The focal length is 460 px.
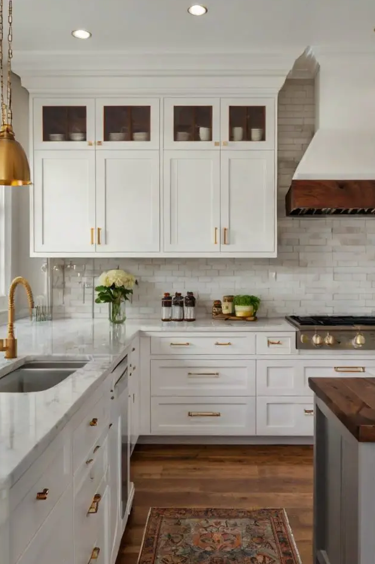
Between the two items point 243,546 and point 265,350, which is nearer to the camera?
point 243,546

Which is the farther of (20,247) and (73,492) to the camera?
(20,247)

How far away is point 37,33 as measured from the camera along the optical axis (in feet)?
10.3

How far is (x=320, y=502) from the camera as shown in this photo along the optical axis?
5.97ft

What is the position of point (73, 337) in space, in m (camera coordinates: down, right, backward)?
(0.33, -0.67, -2.74)

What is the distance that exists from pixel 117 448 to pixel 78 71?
278cm

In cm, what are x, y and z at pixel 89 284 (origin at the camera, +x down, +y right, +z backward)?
(2, -85, -400)

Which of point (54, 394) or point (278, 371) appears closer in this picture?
point (54, 394)

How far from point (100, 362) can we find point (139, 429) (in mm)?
1598

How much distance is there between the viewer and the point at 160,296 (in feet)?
13.1

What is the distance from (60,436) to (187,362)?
2.19 metres

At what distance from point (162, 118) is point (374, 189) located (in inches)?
66.3

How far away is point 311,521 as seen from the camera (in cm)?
243

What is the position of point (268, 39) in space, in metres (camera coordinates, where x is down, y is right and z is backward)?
(-1.69, 0.56, -3.22)

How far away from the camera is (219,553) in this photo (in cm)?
217

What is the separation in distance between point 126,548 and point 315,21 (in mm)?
3246

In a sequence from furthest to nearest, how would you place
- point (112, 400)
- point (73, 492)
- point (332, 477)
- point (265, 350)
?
point (265, 350), point (112, 400), point (332, 477), point (73, 492)

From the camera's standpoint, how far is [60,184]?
3597 mm

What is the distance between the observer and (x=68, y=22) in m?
2.99

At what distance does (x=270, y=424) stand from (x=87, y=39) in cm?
304

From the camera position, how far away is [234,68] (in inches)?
137

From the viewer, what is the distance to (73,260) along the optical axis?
400 cm

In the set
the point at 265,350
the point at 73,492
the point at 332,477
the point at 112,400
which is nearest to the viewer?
the point at 73,492
